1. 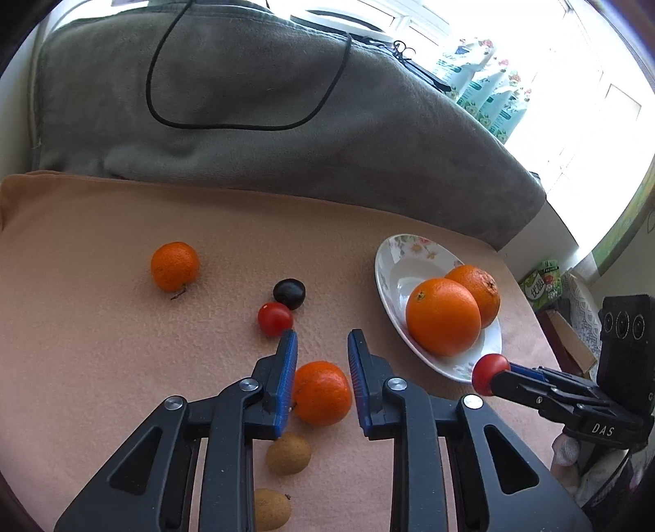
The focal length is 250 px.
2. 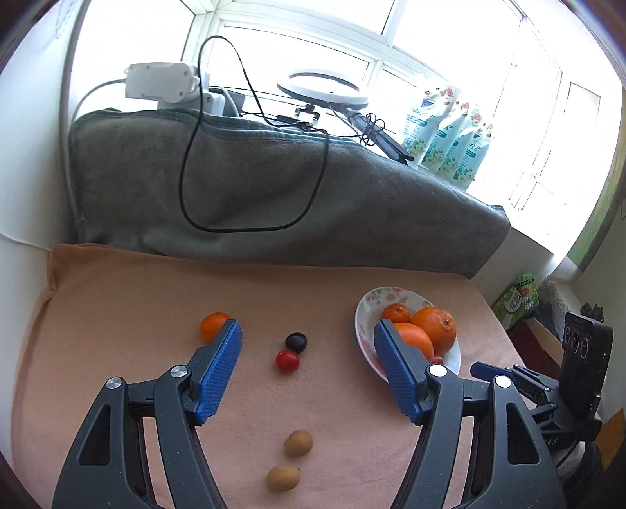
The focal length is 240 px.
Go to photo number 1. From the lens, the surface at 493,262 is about 16 inches away.
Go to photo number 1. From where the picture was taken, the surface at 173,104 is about 6 inches away.
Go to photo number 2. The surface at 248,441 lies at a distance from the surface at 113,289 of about 10 inches.
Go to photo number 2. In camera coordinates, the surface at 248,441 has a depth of 7 inches.
